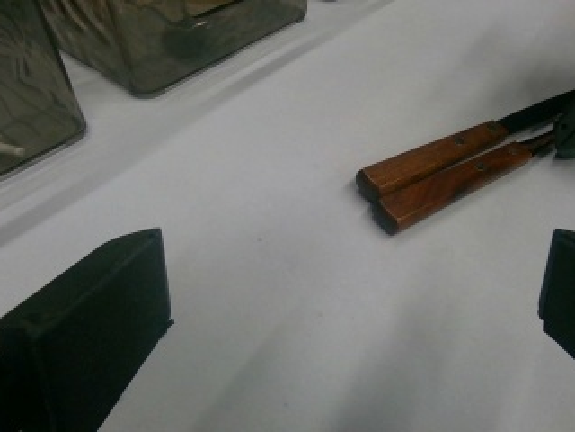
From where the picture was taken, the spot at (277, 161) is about 7 inches away.
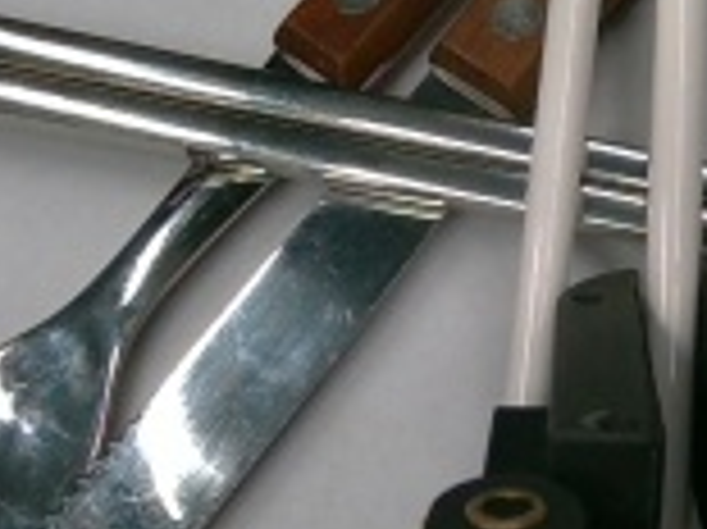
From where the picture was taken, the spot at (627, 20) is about 5 inches away.
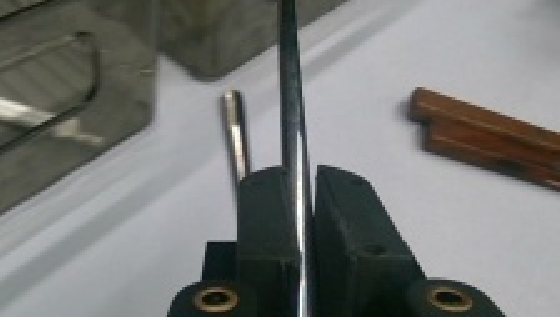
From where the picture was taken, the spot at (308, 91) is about 11 inches away.
